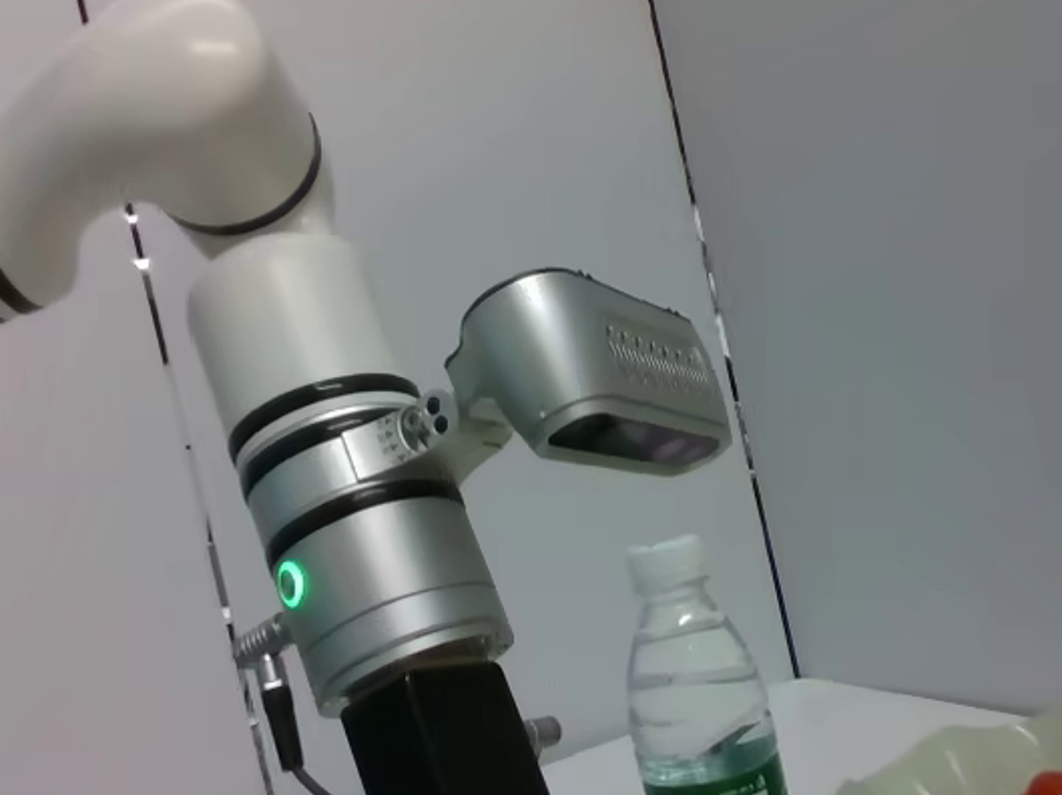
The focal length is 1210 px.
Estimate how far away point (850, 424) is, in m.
0.852
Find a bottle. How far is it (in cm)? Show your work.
Location: (703, 727)
Opposite edges: (638, 765), (774, 735)
Size in the image = √((774 - 638)² + (765 - 735)²) = 139 px
Real size ≈ 5.8 cm
Distance = focal length × real size / size in the image = 1210 × 5.8 / 139 = 50.5 cm
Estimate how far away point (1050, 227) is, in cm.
65.8
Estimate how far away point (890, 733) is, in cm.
78.0
